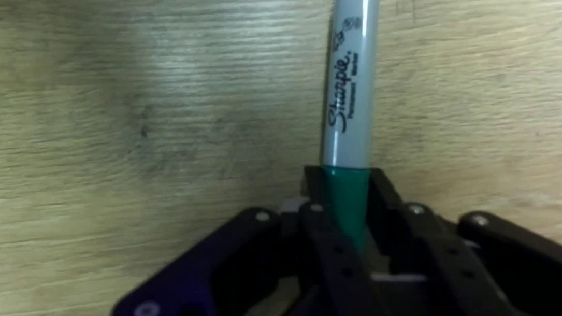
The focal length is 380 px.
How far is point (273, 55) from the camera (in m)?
0.185
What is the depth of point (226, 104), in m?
0.185
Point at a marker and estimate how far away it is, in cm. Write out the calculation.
Location: (350, 72)
Edge pixels: (325, 107), (372, 110)
Apparent size = √((372 - 325)² + (110 - 107)²) = 47 px
Actual size ≈ 2.0 cm
Depth = focal length × actual size / apparent size = 380 × 2.0 / 47 = 16.2 cm
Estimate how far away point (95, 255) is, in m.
0.186
